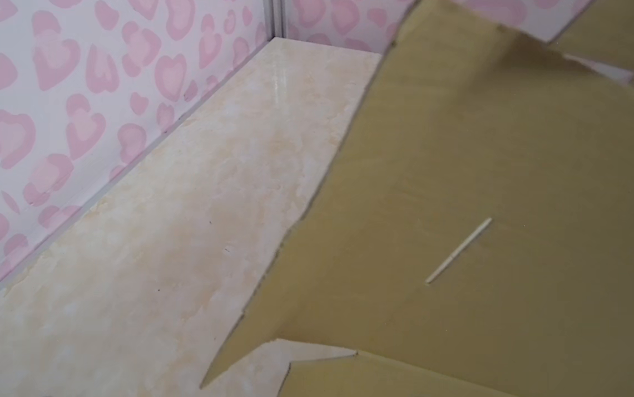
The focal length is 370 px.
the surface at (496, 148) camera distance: 15 centimetres
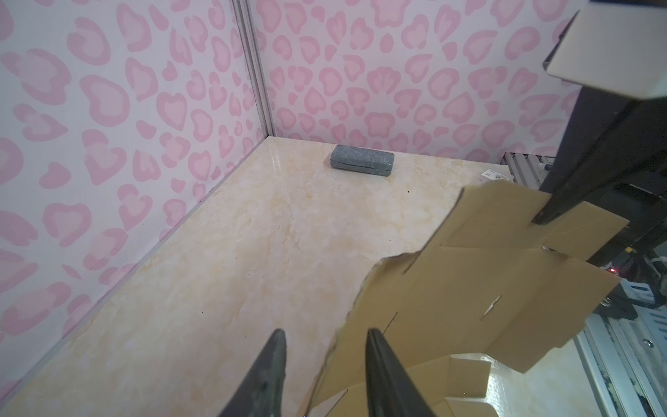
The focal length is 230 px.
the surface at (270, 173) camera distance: 64 centimetres
